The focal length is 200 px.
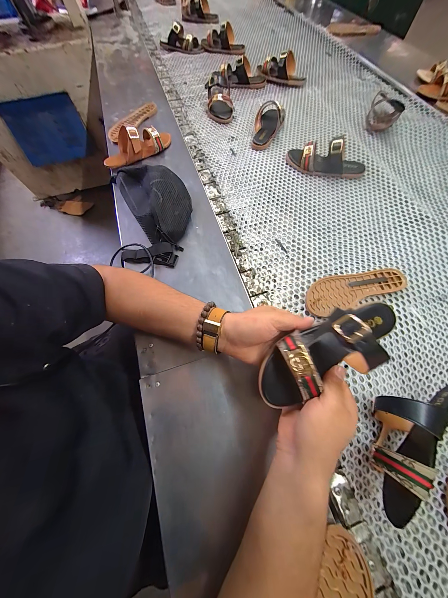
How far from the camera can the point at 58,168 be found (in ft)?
4.695

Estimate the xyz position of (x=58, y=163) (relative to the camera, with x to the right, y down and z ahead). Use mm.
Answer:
(-1175, -962, 1386)

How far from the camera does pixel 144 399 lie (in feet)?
1.121

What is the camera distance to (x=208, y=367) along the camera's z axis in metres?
0.362

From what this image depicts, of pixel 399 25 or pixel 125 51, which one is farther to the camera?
pixel 399 25

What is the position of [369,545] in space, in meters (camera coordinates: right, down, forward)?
(0.212, 0.357, 0.284)

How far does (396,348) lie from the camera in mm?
386

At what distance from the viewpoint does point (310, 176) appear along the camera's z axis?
23.00 inches

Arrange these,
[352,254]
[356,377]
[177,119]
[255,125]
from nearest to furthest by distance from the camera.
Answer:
1. [356,377]
2. [352,254]
3. [255,125]
4. [177,119]

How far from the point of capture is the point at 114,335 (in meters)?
0.512

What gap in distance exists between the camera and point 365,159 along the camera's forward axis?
0.597m

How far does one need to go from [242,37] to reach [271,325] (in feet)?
6.232

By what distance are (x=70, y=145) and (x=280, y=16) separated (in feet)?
4.853

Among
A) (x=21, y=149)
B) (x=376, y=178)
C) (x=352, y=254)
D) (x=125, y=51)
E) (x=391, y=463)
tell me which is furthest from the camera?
(x=21, y=149)

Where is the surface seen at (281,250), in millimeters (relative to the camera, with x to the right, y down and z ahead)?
(142, -119, 485)

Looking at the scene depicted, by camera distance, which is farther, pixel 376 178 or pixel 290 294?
pixel 376 178

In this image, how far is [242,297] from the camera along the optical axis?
0.406 m

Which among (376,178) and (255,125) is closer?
(376,178)

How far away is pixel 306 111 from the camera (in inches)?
28.61

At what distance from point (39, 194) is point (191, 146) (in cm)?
155.9

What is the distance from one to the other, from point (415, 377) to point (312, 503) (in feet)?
1.063

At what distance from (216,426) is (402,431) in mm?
317

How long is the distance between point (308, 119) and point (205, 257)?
0.707 meters
